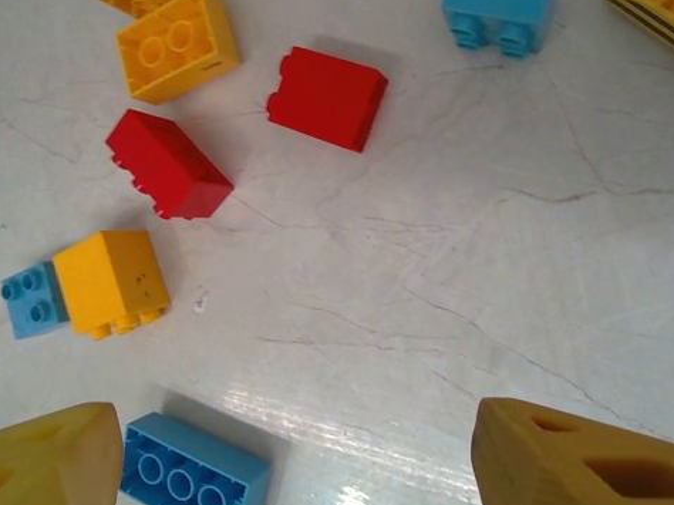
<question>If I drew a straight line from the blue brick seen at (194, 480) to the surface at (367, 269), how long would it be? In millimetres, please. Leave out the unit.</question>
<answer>114</answer>
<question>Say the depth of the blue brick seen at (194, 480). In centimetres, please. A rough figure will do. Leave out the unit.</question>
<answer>23</answer>
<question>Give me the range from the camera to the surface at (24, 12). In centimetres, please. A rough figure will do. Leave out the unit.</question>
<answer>29</answer>
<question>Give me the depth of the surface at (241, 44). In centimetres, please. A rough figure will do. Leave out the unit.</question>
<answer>24</answer>
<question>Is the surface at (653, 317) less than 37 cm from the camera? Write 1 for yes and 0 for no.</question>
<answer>1</answer>
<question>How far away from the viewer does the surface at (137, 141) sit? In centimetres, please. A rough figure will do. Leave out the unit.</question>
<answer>23</answer>
